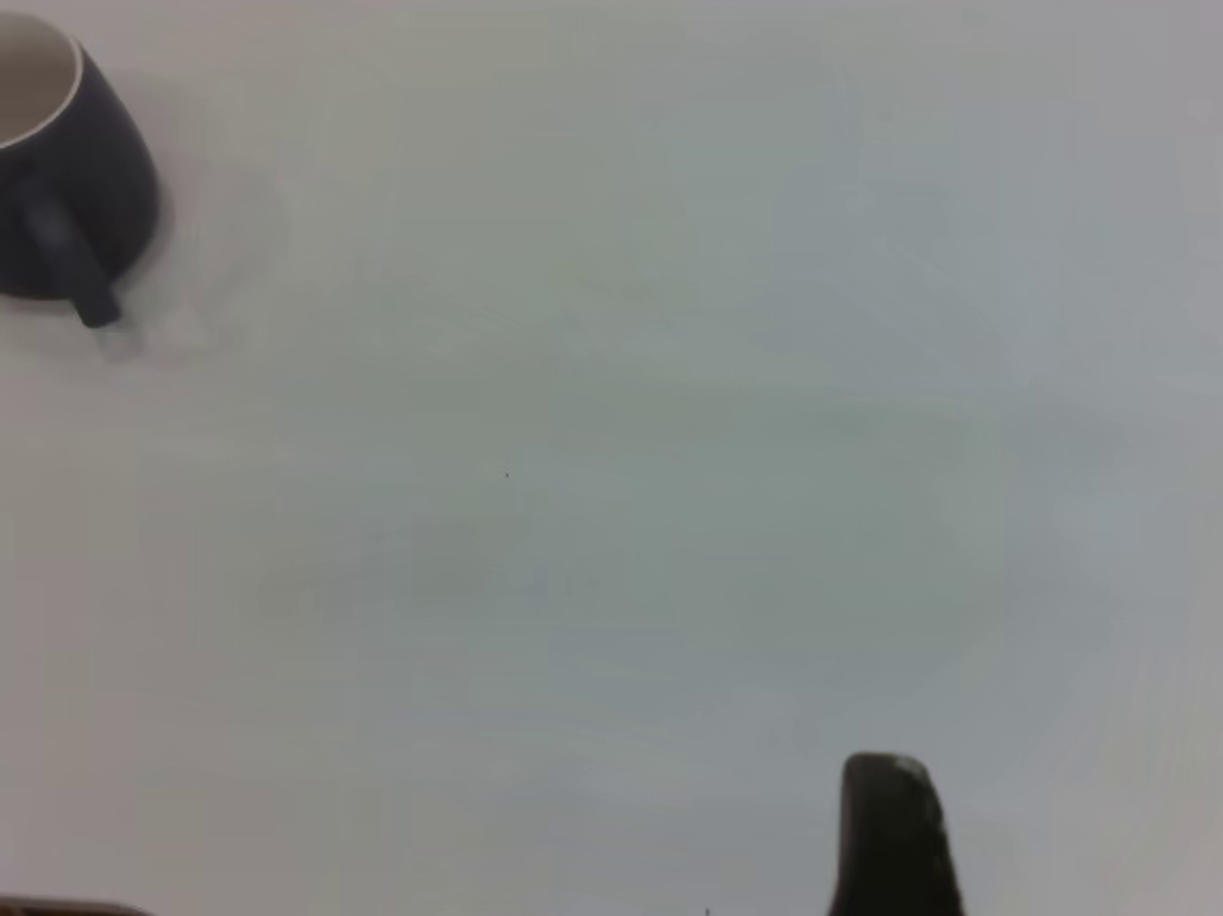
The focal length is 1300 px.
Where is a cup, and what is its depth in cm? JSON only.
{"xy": [78, 179], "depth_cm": 52.2}
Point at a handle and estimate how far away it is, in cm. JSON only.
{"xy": [74, 264], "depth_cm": 51.6}
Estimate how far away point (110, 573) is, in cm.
51.1
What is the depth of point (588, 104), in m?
0.633
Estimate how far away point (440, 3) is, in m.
0.663
